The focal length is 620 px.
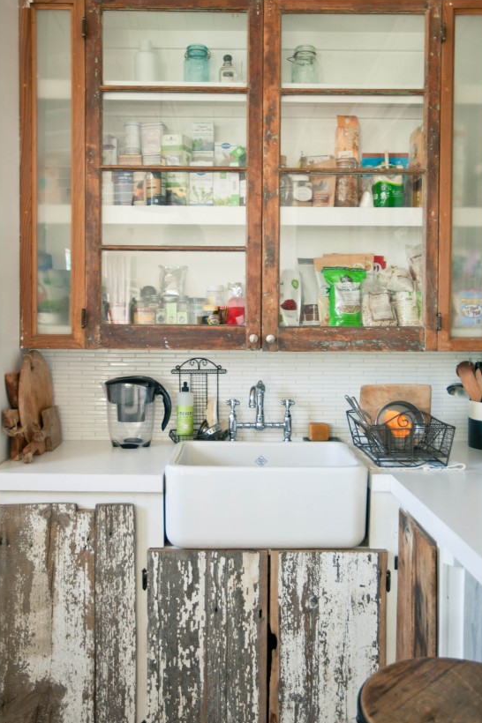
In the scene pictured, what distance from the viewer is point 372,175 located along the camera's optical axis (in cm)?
230

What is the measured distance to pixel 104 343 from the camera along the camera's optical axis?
7.47 feet

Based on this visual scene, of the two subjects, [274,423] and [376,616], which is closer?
[376,616]

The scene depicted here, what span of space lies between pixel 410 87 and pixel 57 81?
129 cm

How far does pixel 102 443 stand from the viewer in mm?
2505

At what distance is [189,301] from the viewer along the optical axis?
235cm

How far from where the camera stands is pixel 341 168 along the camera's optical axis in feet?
7.53

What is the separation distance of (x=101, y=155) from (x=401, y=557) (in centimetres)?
172

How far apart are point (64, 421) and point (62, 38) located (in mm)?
1462

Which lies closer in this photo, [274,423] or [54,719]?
[54,719]

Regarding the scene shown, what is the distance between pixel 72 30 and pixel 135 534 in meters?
1.78

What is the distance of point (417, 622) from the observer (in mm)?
1812

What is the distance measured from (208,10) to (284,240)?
88cm

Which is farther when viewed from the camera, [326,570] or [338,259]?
[338,259]

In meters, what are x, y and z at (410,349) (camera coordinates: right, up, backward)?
(0.62, 0.04, -2.29)

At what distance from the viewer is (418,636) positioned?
71.1 inches

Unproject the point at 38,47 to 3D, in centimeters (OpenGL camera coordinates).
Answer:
(-74, 115, -225)

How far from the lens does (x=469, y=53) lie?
88.3 inches

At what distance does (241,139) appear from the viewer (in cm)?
230

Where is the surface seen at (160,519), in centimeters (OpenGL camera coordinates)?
(-26, -51, -202)

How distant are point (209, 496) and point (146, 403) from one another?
636mm
